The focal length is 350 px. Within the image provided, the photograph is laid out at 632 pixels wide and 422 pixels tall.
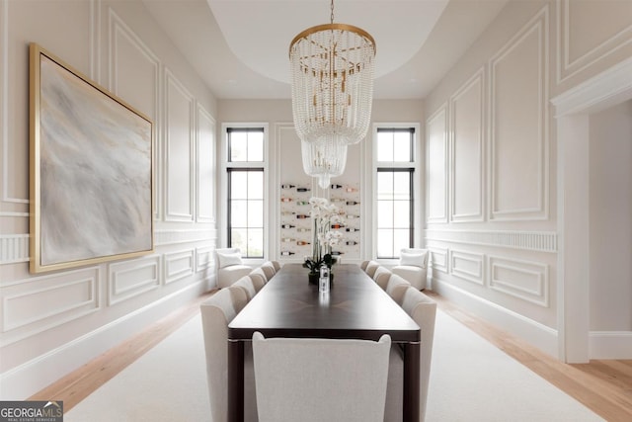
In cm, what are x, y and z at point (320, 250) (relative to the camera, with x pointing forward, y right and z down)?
(261, 3, 29)

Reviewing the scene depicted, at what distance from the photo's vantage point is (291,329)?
58.8 inches

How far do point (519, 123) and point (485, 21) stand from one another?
1.45 m

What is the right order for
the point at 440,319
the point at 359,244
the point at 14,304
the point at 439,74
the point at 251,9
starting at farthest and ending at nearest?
the point at 359,244
the point at 439,74
the point at 440,319
the point at 251,9
the point at 14,304

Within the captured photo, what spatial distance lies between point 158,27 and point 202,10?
0.70m

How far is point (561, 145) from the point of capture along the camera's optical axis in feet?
9.79

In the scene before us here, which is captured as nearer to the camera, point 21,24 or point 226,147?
point 21,24

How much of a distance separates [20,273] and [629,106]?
15.7ft

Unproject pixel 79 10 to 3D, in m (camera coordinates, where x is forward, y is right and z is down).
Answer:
(2.82, -1.90, -1.61)

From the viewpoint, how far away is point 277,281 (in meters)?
2.73

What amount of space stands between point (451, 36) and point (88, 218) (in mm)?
4571

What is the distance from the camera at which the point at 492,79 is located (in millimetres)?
4168

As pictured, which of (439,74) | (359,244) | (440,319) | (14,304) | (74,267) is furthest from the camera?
(359,244)

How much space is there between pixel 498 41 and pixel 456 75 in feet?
3.91

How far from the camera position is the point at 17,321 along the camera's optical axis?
2.19 metres

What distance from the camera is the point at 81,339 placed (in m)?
2.80

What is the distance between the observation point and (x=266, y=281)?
10.2ft

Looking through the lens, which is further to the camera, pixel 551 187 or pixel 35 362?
pixel 551 187

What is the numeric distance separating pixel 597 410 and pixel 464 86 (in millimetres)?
4071

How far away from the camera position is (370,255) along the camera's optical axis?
21.9 feet

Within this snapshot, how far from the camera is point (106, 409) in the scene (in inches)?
83.0

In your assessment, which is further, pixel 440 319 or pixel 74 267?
pixel 440 319

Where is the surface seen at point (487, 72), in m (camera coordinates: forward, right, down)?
(4.29, 2.09, -1.68)
